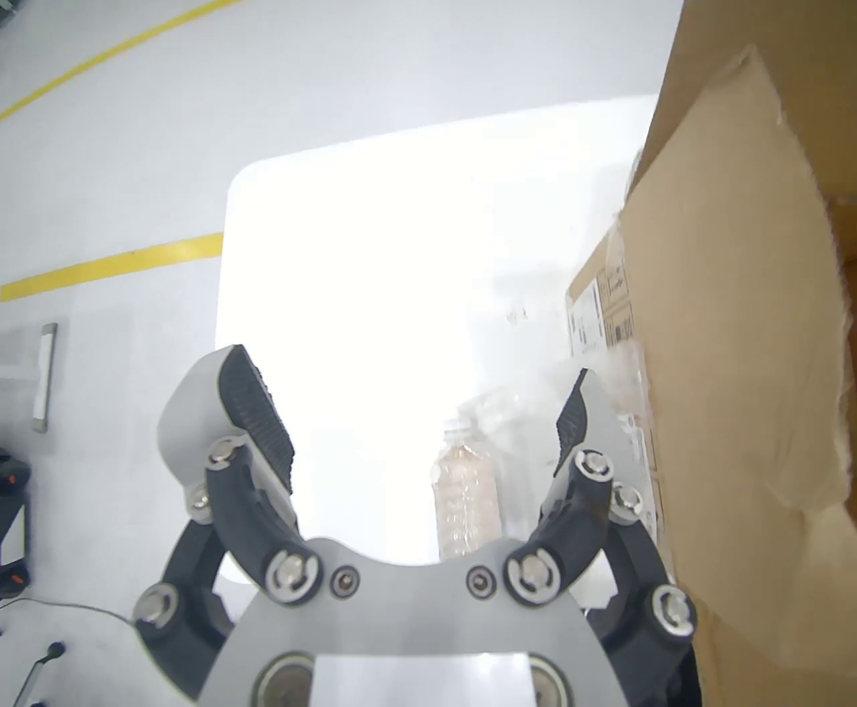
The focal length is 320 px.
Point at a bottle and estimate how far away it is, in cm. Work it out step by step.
Location: (464, 494)
Opposite edges: (434, 490), (496, 484)
Span in pixels = sqrt((496 - 434)**2 + (490 - 484)**2) = 62 px
Actual span ~ 6.4 cm
Distance from the camera = focal length * actual span / span in pixels = 320 * 6.4 / 62 = 33.0 cm
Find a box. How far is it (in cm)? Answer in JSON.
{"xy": [736, 334], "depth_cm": 12.1}
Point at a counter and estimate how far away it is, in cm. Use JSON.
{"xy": [375, 266], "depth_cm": 42.0}
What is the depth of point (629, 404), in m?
0.213
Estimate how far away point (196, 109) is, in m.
1.405
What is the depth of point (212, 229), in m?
1.253
